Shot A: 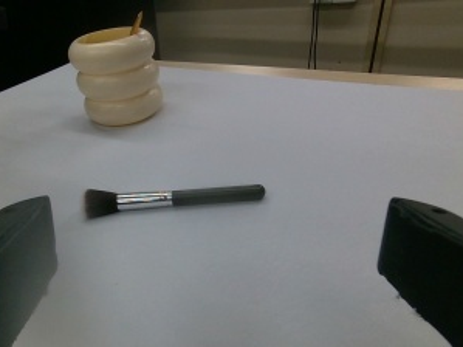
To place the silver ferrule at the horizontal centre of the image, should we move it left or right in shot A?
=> Right
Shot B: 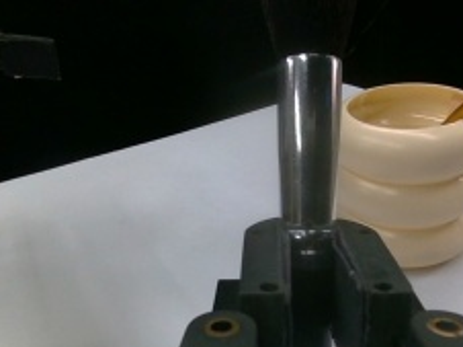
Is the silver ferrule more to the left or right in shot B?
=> Right
